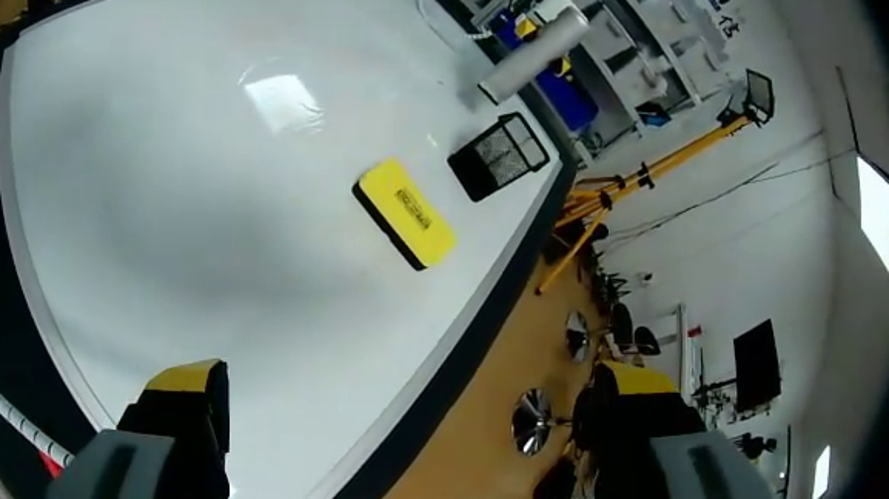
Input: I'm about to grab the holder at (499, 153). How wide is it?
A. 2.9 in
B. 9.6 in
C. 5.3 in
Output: A
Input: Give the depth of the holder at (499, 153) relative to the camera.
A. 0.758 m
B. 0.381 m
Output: B
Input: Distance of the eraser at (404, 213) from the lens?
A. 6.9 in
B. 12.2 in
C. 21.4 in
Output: B
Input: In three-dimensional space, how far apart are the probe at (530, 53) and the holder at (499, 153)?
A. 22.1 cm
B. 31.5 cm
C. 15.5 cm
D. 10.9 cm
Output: C
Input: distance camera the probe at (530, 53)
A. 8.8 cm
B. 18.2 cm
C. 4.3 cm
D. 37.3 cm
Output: D
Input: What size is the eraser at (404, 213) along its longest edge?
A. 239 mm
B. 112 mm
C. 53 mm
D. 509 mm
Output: B
